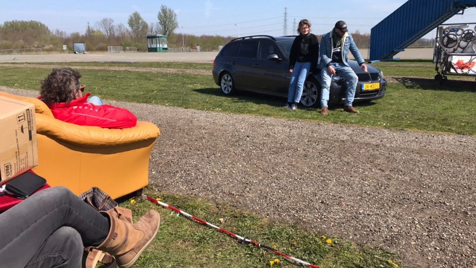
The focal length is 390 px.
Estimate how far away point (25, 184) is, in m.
2.221
